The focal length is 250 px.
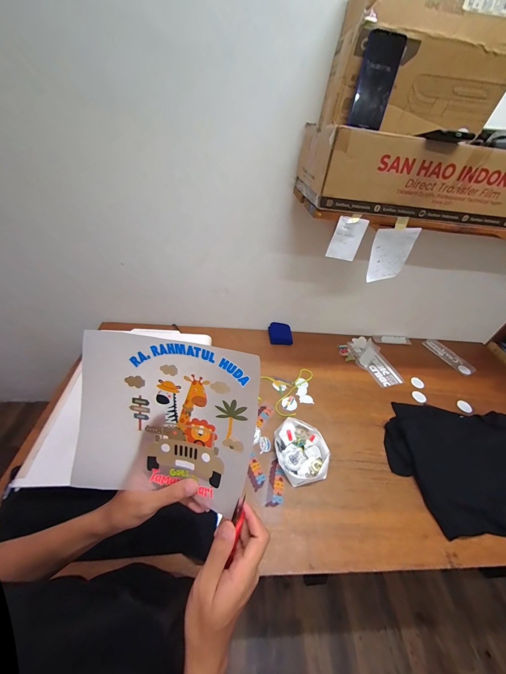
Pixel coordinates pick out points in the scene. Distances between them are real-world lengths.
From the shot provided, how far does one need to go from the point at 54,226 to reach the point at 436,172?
119.2cm

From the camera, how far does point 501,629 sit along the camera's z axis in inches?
44.84

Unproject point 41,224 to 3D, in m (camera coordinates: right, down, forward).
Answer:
(-0.758, -0.405, 0.900)

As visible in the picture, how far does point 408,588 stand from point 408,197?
1826 mm

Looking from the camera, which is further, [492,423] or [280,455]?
[492,423]

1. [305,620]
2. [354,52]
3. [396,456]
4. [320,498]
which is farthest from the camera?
[305,620]

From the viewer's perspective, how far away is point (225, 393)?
0.28 m

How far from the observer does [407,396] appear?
107.8 cm

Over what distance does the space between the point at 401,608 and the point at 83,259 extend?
2.27m

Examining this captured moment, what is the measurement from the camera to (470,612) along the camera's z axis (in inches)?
46.58

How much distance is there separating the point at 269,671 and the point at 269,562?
840 millimetres

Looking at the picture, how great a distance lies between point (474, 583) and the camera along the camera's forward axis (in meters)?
1.24

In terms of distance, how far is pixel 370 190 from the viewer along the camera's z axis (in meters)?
0.59

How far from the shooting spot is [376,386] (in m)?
1.10

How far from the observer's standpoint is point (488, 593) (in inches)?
47.20

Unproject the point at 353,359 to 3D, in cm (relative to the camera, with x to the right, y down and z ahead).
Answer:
(48.1, 10.6, 119.8)

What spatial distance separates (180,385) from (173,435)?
66mm

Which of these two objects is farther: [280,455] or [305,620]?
[305,620]

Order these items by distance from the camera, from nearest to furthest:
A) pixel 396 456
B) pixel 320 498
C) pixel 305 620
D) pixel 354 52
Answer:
pixel 354 52 → pixel 320 498 → pixel 396 456 → pixel 305 620

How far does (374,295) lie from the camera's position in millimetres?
1170

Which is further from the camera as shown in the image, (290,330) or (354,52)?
(290,330)

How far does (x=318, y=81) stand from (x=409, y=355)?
46.08 inches

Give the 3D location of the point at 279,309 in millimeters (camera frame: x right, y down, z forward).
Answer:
(130, -135, 1245)
